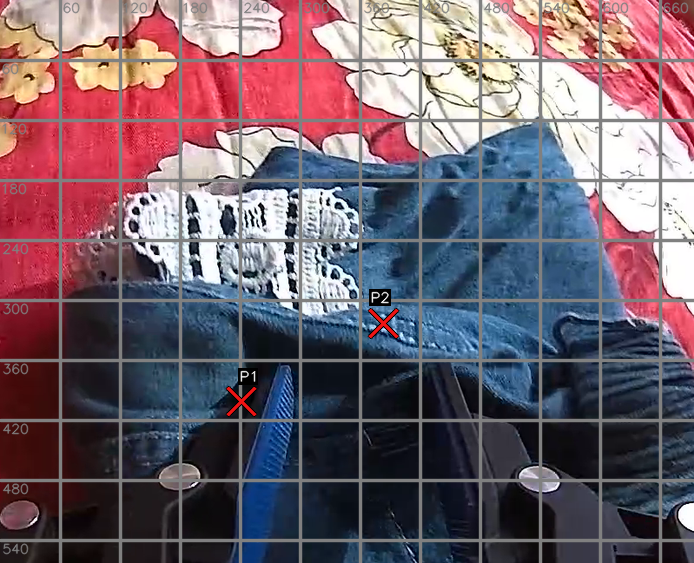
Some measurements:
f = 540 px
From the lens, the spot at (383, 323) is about 4.7 in away.
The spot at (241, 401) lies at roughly 4.0 in from the camera.
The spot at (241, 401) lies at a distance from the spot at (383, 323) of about 1.5 in.
